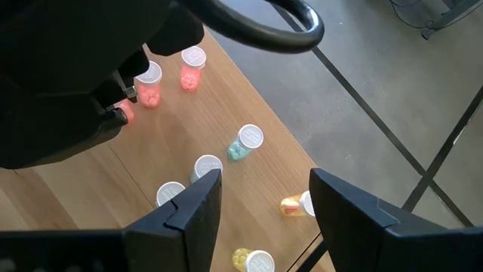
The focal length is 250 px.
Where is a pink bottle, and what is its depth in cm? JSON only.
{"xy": [149, 78], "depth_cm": 24.1}
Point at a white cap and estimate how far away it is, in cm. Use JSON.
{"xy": [193, 55], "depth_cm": 26.7}
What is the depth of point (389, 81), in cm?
198.4
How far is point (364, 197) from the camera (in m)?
0.08
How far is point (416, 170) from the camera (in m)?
1.75
